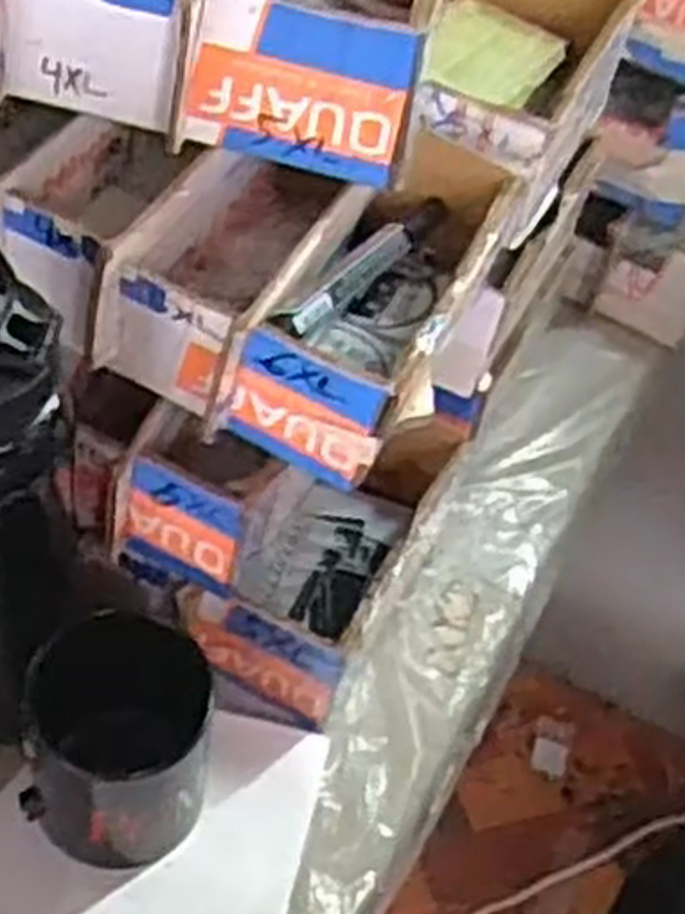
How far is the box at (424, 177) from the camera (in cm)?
57.0
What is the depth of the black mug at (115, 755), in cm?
58.1
